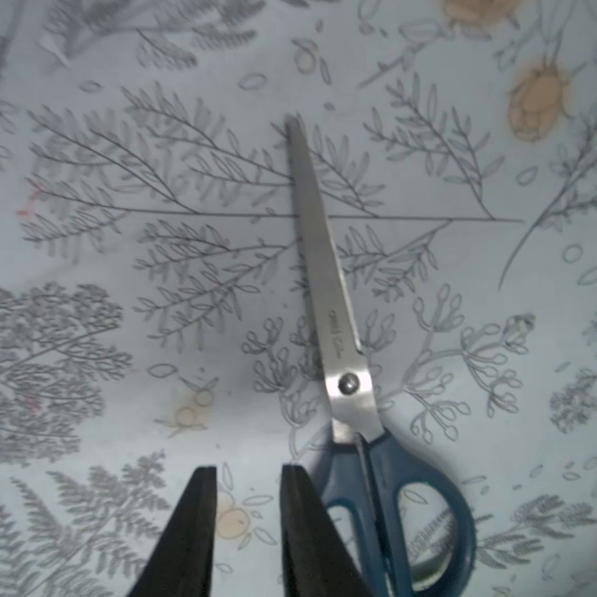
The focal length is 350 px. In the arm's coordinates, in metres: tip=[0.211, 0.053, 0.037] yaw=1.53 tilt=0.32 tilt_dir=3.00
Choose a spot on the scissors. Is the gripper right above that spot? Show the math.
Scissors: pixel (363, 475)
Where the gripper would land: (246, 425)
Offset right in the picture ≈ 0.040 m
Offset up in the picture ≈ -0.013 m
Picture right, in the arm's axes = (cos(yaw), sin(yaw)) = (cos(1.53), sin(1.53)) = (0.041, 0.999)
Picture up, in the arm's axes = (-sin(yaw), cos(yaw)) = (-0.999, 0.041)
Move = offset right × picture right + offset up × picture up = 0.040 × (0.041, 0.999) + (-0.013) × (-0.999, 0.041) = (0.015, 0.039) m
New position = tip + move = (0.211, 0.053) + (0.015, 0.039) = (0.226, 0.092) m
Length of the move = √(0.015² + 0.039²) = 0.042 m
Lined up (within 0.02 m)? 0.042 ≥ 0.02, so no
